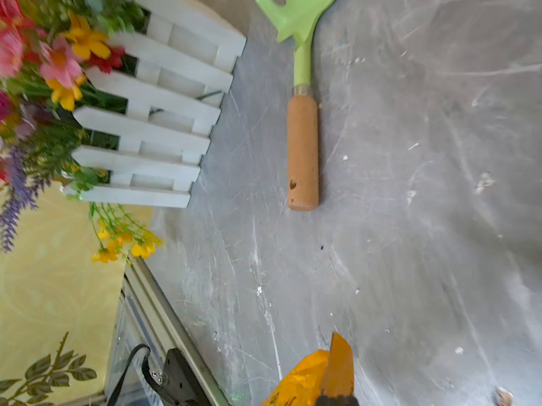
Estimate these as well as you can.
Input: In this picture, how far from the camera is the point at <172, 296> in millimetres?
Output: It's 446 millimeters away.
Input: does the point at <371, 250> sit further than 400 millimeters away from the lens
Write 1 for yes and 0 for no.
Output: 0
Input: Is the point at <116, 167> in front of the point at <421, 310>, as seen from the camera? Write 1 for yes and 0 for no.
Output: 0
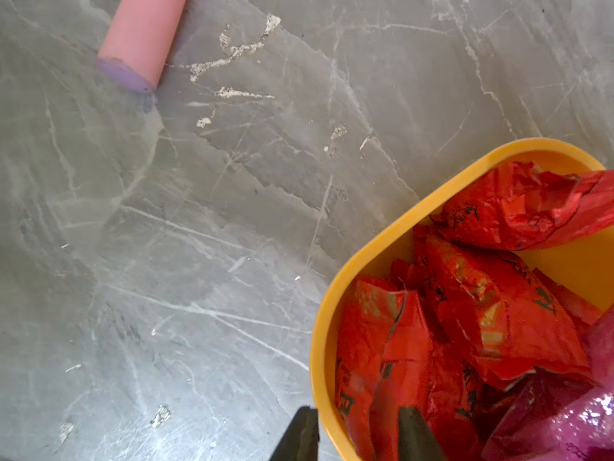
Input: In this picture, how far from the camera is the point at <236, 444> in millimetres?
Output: It's 181 millimeters away.
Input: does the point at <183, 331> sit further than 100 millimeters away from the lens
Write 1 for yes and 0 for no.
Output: 1
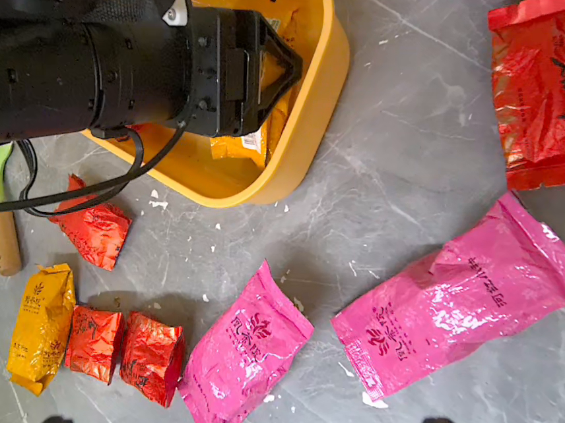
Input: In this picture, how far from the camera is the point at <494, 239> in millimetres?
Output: It's 237 millimeters away.
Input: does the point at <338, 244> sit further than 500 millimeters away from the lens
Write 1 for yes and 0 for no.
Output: 0
